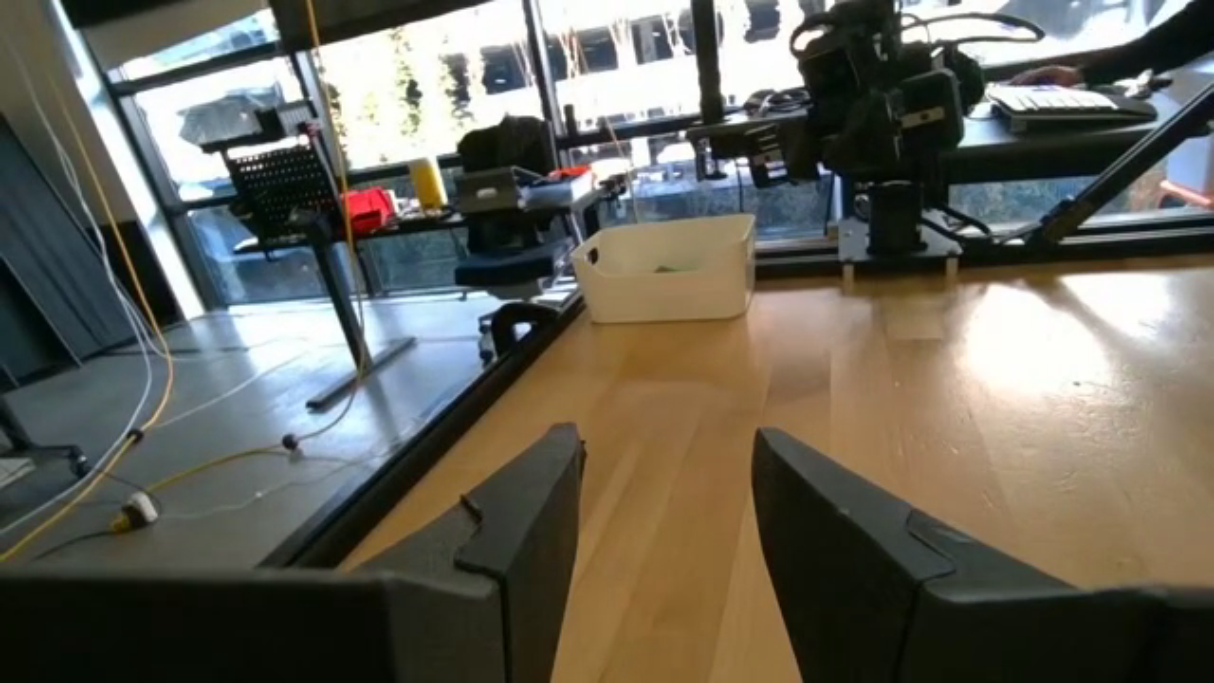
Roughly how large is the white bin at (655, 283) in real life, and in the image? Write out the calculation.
Real size ≈ 19.6 cm
Edge pixels: (576, 278), (754, 264)
Size in pixels = √((754 - 576)² + (278 - 264)²) = 179 px
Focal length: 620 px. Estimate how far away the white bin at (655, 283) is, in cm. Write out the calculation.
Depth = focal length · real size / size in pixels = 620 · 19.6 / 179 = 67.9 cm
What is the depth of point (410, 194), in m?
3.380
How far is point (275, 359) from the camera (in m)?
3.705
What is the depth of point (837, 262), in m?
0.729
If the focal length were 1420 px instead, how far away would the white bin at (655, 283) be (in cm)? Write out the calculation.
Depth = focal length · real size / size in pixels = 1420 · 19.6 / 179 = 155.5 cm
